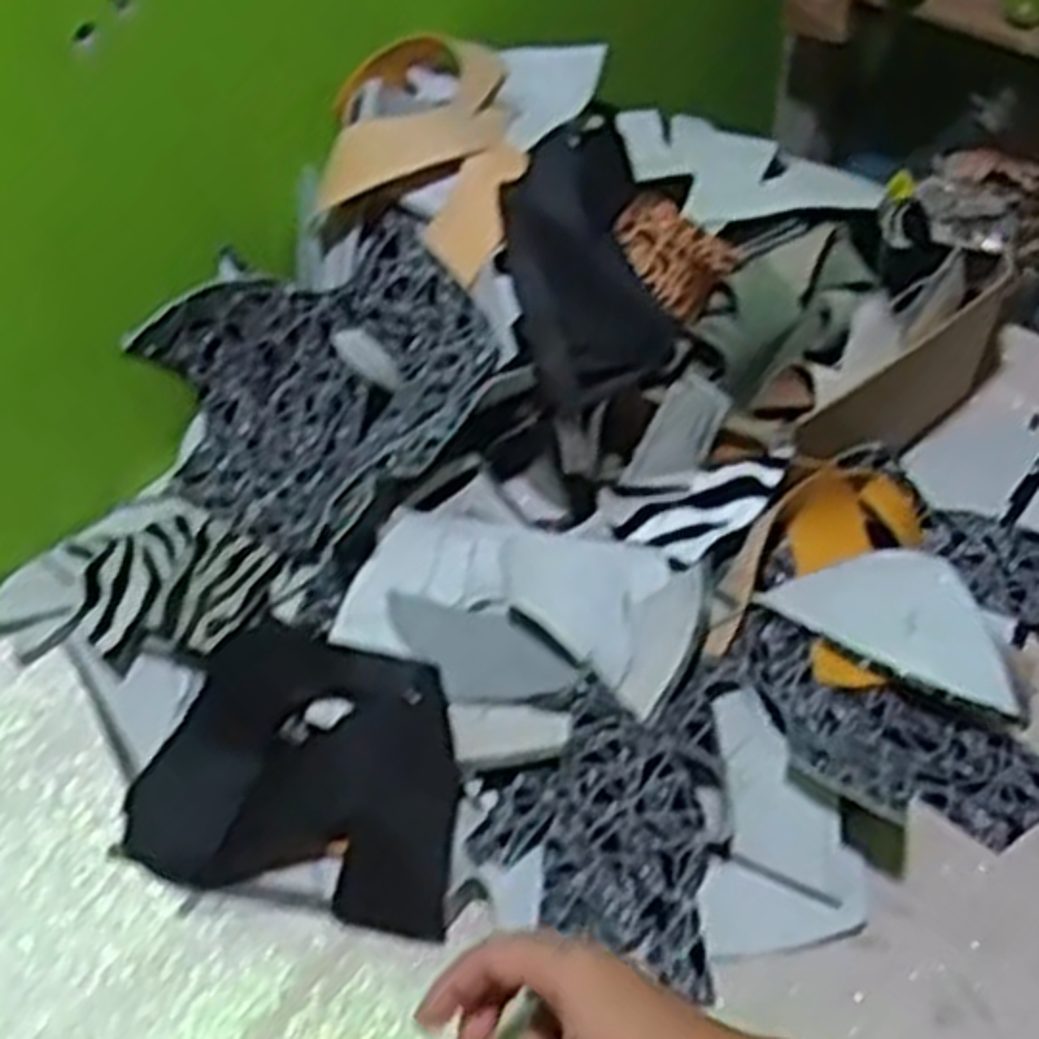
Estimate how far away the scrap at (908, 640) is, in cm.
69.7
